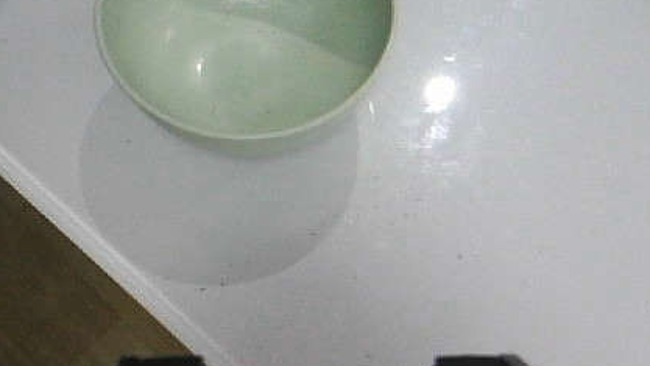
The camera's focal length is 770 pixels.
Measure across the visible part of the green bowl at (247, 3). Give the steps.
True size ≈ 13.3 cm
Opposite edges: (97, 17), (392, 17)
Size in the image = 392 - 97 = 295 px
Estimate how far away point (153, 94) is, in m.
0.37
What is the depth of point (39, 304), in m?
1.16
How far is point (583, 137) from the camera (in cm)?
40.1
